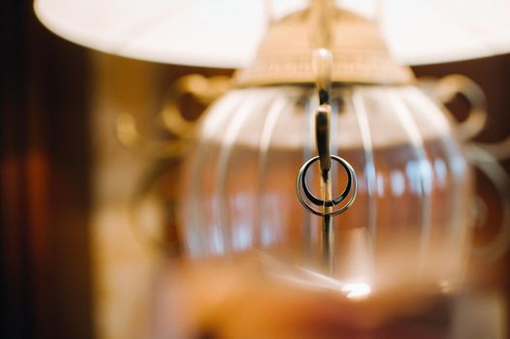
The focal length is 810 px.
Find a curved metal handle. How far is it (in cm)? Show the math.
Position in the image: (172, 117)
Endpoints: (131, 149), (227, 77)
Size in the image = √((227 − 131)² + (149 − 77)²) = 120 px
Actual size ≈ 5.5 cm
Distance from the camera = focal length × actual size / size in the image = 810 × 5.5 / 120 = 37.1 cm
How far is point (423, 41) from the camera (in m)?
0.336
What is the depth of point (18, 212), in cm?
39.8
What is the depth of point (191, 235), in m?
0.305
